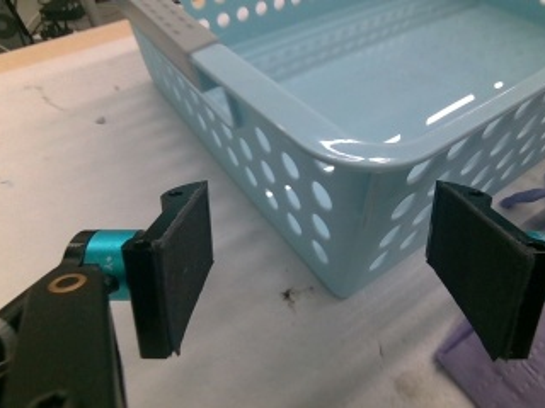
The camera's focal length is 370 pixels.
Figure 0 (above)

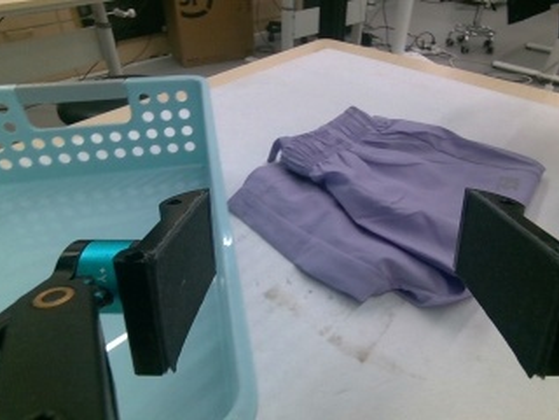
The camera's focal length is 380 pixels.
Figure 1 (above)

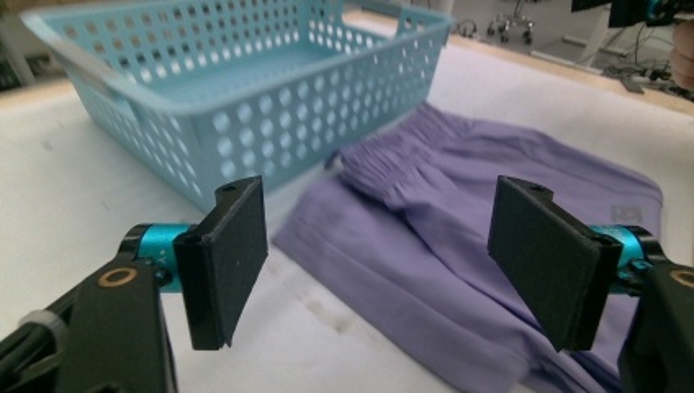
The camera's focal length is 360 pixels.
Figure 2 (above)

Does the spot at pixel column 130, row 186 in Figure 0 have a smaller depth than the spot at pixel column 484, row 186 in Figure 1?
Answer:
yes
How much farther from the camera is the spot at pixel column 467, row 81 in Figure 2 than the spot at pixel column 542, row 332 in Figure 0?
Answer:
13.3 in
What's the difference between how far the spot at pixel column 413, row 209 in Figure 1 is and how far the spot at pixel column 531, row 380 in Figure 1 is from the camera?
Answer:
2.8 in
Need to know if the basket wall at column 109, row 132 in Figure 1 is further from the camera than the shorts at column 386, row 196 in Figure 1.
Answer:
yes
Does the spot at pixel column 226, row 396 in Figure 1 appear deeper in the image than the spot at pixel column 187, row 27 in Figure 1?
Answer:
no
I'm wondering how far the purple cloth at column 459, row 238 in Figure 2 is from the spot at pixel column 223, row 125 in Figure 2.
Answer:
5.5 in
